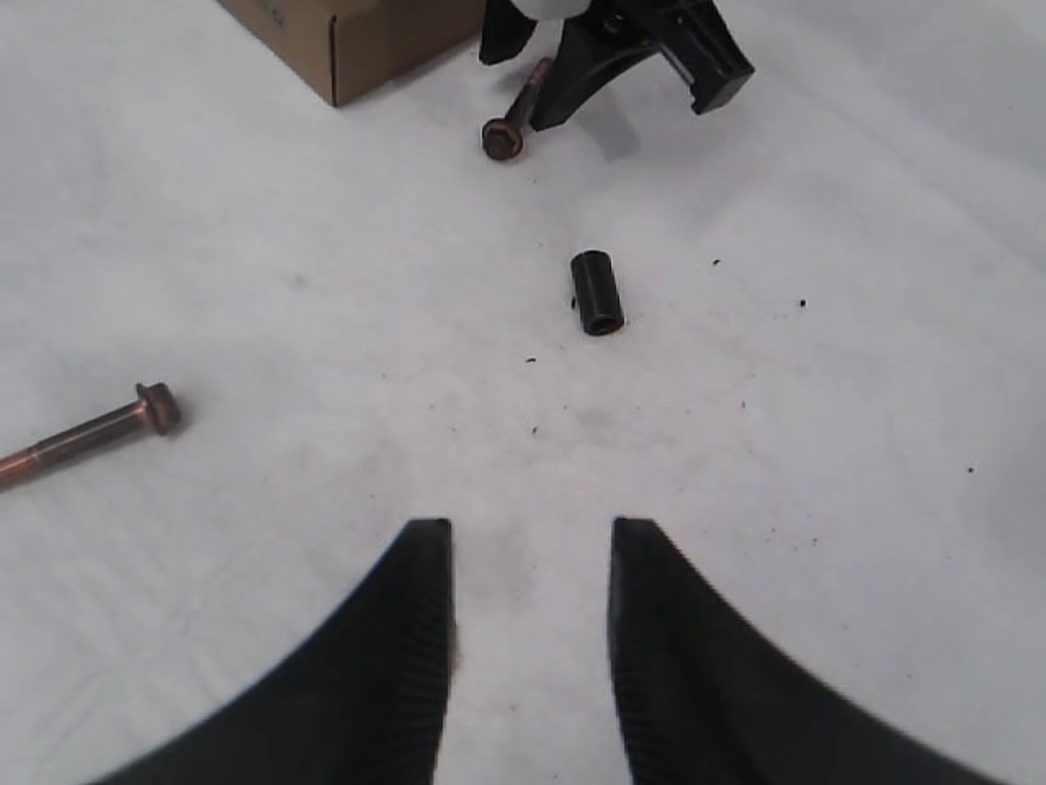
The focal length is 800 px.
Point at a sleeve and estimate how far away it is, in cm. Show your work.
Pixel: (598, 293)
Endpoints: (584, 252), (603, 334)
Size in pixels = √((603 − 584)² + (334 − 252)²) = 84 px
Actual size ≈ 3.6 cm
Distance = focal length × actual size ÷ size in pixels = 800 × 3.6 ÷ 84 = 34.3 cm
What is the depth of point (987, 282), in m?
0.40
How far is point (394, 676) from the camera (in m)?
0.08
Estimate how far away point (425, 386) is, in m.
0.32
